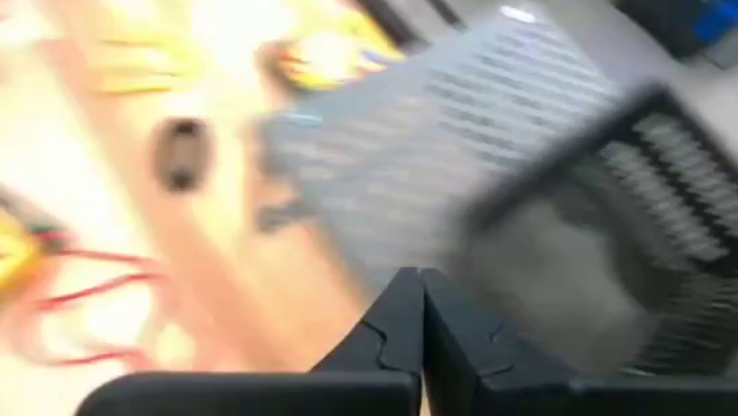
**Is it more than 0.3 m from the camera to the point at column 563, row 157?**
no

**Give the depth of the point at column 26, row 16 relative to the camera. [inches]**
Approximately 13.8 in.

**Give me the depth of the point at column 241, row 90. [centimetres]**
Looks like 37.2 cm.

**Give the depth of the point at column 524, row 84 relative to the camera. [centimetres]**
Around 26.1 cm.

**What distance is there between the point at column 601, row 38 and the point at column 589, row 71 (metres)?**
1.922 m or so.

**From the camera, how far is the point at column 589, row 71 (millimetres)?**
Roughly 280 mm from the viewpoint.

